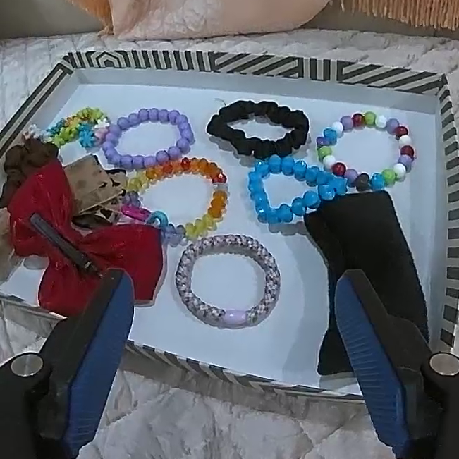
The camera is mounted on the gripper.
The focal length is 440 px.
Q1. If you push the red bow toward the centre of the photo, on which side of it are you, right or left?
A1. left

Q2. In a mirrored copy of this image, which would be further left, the red bow or the black scrunchie?
A2. the black scrunchie

Q3. Treating the image as a 2D array with row 0 at the bottom, is the red bow in a lower-numbered row than the black scrunchie?
A3. yes

Q4. In a NumPy image array indexed as img[row, col] with row 0 at the top, is the row index of the red bow smaller than that of the black scrunchie?
A4. no

